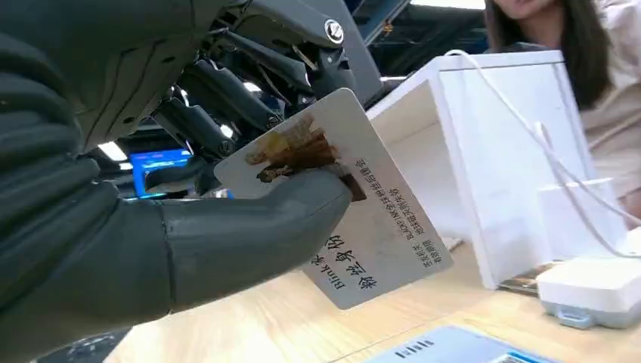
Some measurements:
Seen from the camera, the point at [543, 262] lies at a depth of 338 mm.
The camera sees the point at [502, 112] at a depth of 343 mm.
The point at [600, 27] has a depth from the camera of 562 mm.
